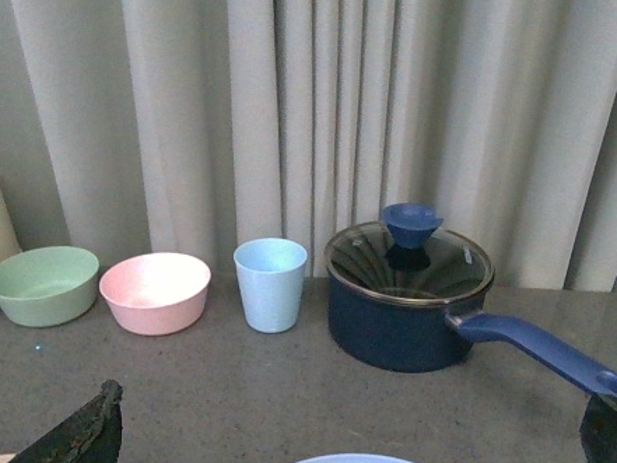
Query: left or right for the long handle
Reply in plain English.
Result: Looks like right.
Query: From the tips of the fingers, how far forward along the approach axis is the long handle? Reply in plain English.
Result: Estimated 27.2 centimetres.
